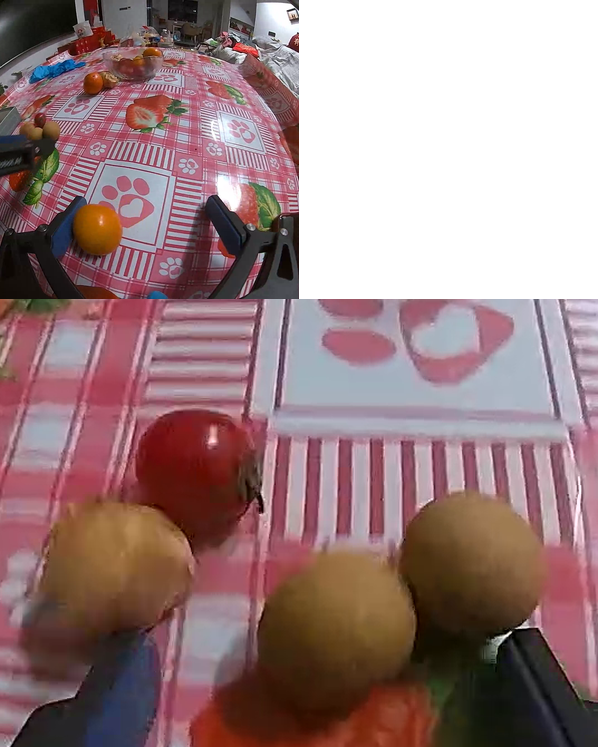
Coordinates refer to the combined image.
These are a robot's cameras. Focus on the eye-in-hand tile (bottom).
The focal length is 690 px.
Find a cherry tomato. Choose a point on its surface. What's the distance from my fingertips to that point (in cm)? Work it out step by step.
Where the fingertips would meet: pixel (321, 641), depth: about 13.1 cm
Cherry tomato: pixel (196, 473), depth: about 12.8 cm
Forward = object depth - fingertip depth = 12.8 - 13.1 = -0.3 cm
Right of the fingertips: about -2.3 cm
Down from the fingertips: about -3.3 cm
Distance = sqrt(forward^2 + right^2 + down^2) = sqrt((-0.3)^2 + (-2.3)^2 + (-3.3)^2) = 4.0 cm
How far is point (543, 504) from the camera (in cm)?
14.1
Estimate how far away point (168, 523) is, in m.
0.12
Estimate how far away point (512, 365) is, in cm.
15.9
